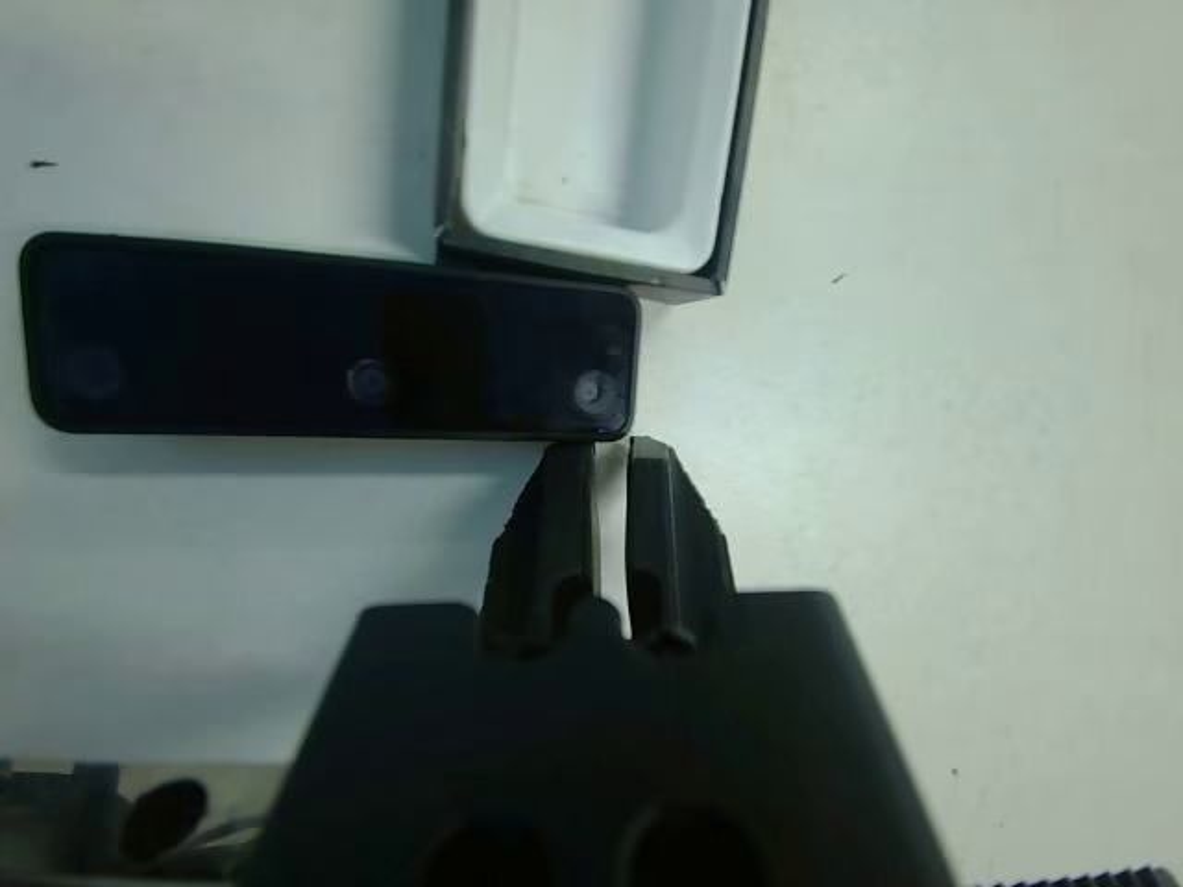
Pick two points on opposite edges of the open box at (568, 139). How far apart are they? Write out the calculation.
Real span ≈ 4.4 cm
Edge pixels: (444, 131), (746, 151)
Apparent span = √((746 - 444)² + (151 - 131)²) = 303 px
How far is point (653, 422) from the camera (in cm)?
11.2
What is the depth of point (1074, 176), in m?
0.12
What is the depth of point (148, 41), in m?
0.08
